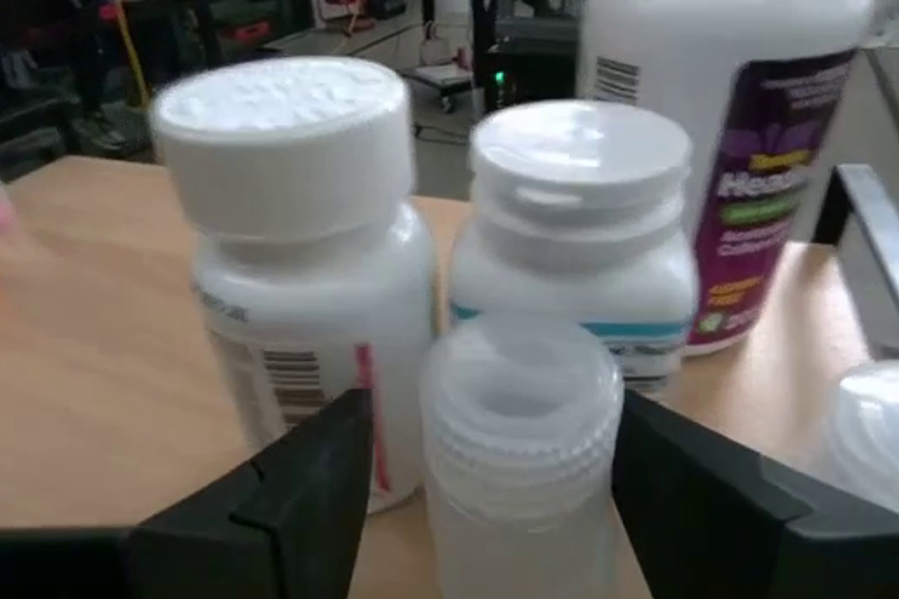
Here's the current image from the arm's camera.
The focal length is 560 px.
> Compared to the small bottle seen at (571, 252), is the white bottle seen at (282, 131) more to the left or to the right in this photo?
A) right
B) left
B)
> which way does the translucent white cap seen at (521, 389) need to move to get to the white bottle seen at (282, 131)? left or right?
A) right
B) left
B)
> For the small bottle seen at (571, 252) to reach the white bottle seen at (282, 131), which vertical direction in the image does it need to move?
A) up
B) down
A)
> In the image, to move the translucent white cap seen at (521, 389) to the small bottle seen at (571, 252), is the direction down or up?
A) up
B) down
A)
